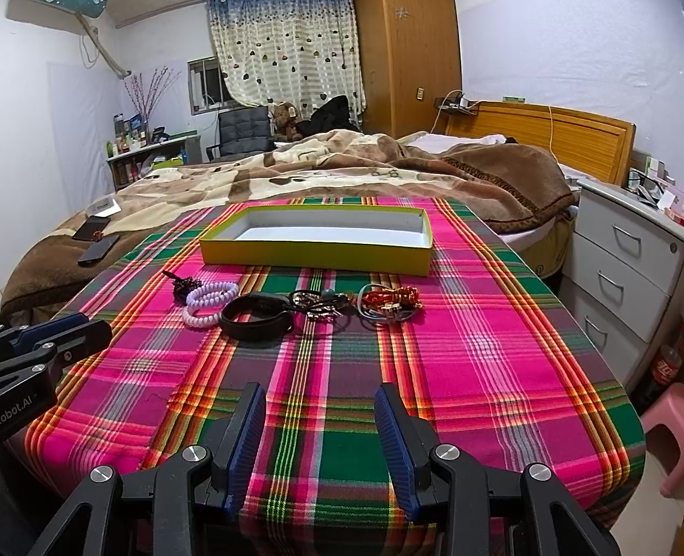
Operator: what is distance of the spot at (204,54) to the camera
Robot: 217.8 cm
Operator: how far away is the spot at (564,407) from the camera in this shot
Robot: 17.5 cm
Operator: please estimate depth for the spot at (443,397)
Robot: 19.5 cm
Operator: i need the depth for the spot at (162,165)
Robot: 211.8 cm
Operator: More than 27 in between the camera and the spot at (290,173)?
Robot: yes
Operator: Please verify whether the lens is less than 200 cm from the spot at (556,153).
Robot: yes
